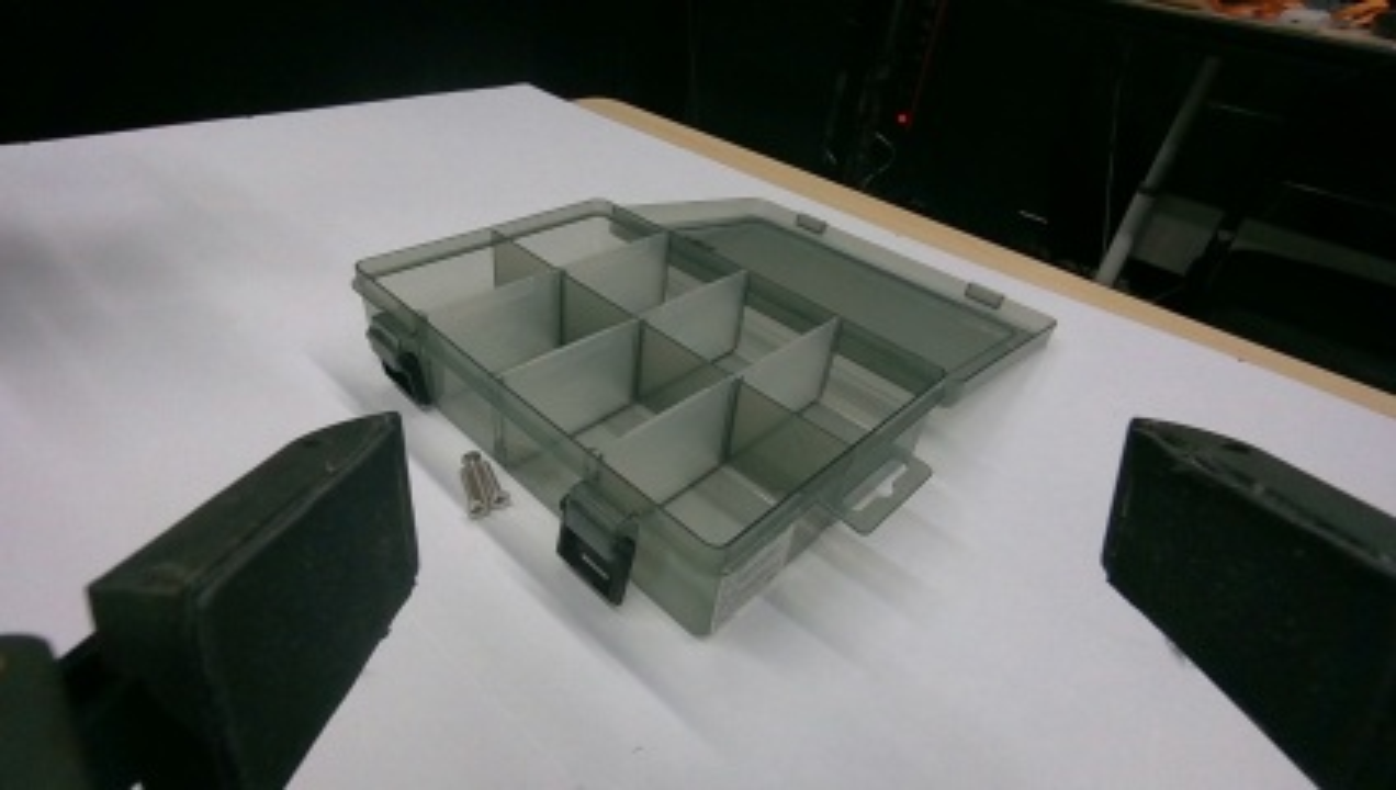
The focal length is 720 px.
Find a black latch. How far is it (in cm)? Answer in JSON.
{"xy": [594, 544], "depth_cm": 20.4}
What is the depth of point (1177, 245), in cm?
134.5
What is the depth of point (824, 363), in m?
0.29
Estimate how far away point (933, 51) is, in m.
1.71
